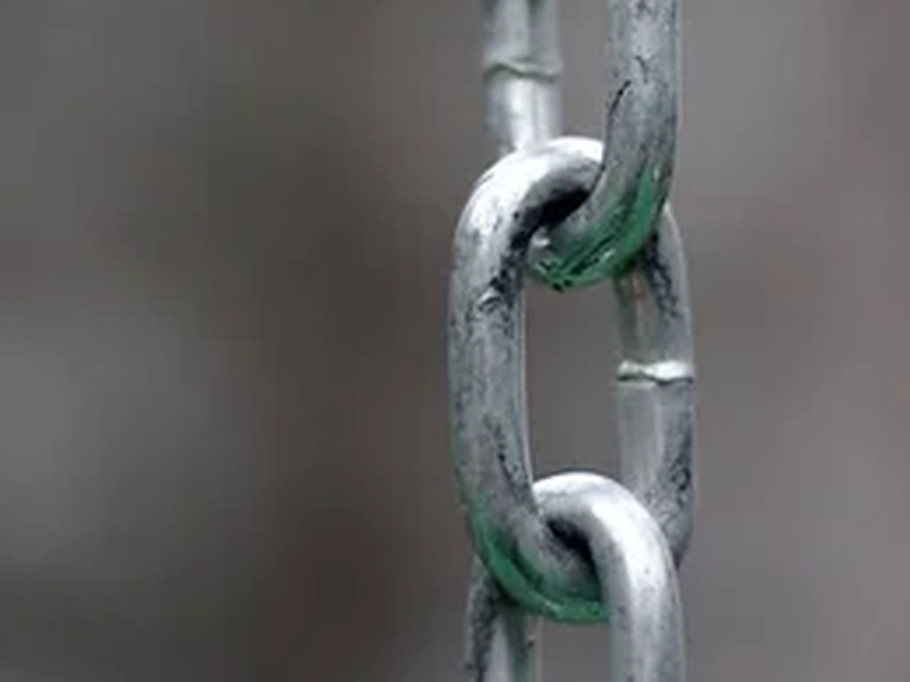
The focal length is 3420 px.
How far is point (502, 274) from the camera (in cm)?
29.6
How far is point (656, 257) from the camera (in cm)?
30.2
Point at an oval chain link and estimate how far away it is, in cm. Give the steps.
Pixel: (505, 379)
Edges: (544, 145), (575, 620)
Span in pixels = √((575 − 544)² + (620 − 145)²) = 476 px
Actual span ≈ 4.1 cm
Distance from the camera = focal length × actual span / span in pixels = 3420 × 4.1 / 476 = 29.5 cm
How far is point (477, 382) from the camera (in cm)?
29.2
